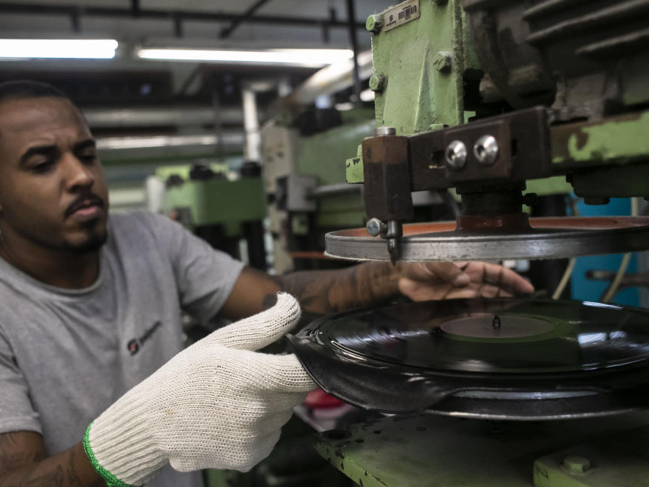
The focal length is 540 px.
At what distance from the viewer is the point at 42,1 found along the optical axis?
159 inches

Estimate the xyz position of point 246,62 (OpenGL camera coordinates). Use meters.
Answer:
(-0.50, 1.18, -3.47)

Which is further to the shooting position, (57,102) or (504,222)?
(57,102)

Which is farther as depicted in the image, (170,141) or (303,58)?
(170,141)

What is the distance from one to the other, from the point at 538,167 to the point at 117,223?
1.30 metres

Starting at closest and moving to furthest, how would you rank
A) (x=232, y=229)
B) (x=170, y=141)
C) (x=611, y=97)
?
(x=611, y=97) < (x=232, y=229) < (x=170, y=141)

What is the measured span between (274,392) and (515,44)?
52 centimetres

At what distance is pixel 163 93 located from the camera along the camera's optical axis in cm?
506

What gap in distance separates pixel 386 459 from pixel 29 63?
5051mm

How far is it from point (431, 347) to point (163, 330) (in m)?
0.85

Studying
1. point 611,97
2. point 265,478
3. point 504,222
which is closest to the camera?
point 611,97

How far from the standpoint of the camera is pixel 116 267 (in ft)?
4.66

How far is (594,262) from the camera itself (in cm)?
159

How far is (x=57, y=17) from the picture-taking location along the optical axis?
4.45 m

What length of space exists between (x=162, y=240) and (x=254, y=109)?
10.7 ft

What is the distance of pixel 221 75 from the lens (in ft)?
15.8

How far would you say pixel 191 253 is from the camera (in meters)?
1.56

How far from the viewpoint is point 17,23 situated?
14.7 ft

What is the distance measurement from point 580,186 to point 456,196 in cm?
104

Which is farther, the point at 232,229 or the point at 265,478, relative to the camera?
the point at 232,229

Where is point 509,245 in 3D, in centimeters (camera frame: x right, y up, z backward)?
(19, 0, -56)

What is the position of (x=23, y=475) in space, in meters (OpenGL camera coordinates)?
(-0.48, -0.37, -0.85)

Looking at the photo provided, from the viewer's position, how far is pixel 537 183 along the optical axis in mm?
1306
